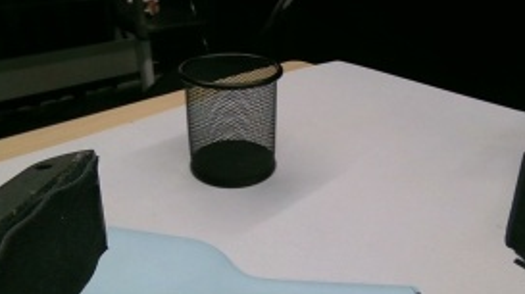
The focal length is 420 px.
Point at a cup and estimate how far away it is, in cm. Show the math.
Location: (231, 152)
Opposite edges: (230, 54), (230, 187)
Apparent span = 187 − 54 = 133 px
Real span ≈ 12.6 cm
Distance from the camera = focal length × real span ÷ apparent span = 420 × 12.6 ÷ 133 = 39.8 cm
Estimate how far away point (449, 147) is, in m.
0.461
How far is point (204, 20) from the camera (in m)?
2.015
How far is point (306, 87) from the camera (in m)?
0.609
